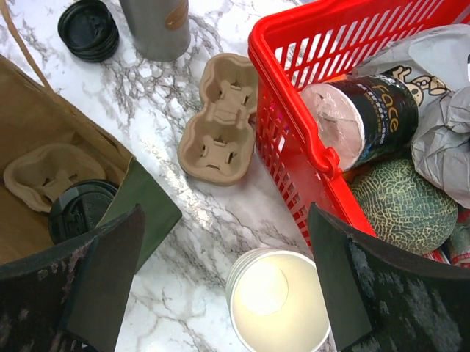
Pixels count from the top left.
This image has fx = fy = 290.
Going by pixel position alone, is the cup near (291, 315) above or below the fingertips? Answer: Below
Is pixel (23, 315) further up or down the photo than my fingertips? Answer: Down
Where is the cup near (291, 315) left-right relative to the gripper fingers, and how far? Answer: Right: 5.1 cm
